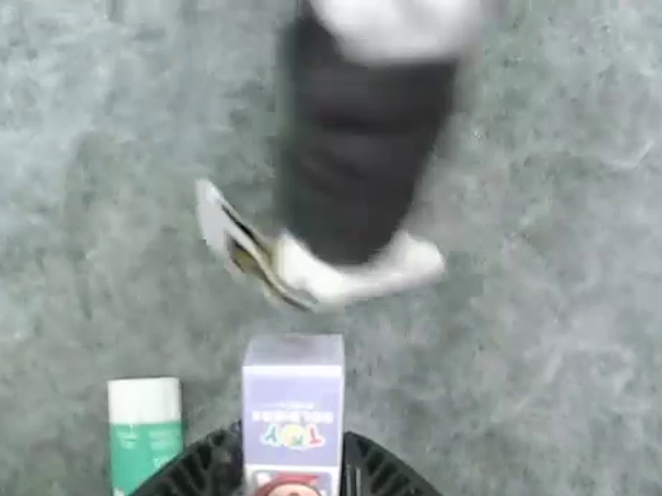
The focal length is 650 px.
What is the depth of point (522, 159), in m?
0.212
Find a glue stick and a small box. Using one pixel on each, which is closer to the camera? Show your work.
Glue stick: at (146, 426), depth ≈ 17.8 cm
Small box: at (290, 372), depth ≈ 11.5 cm
Depths: 11.5 < 17.8
Closer: small box
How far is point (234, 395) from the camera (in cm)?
19.9
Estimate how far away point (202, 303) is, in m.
0.201
